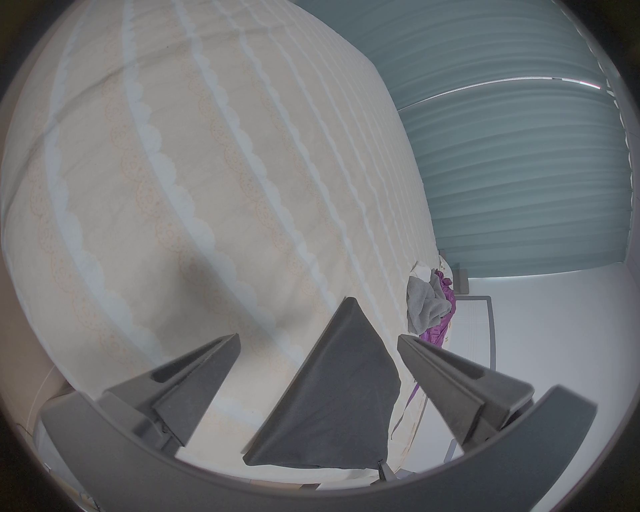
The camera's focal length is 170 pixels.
The z-distance from the camera to point (409, 207) is 571 millimeters.
Seen from the camera, point (282, 224) lies at a depth of 165 millimeters.
The distance from the camera to point (397, 278) comes out to 396 millimeters.
The depth at point (289, 178) is 174 millimeters.
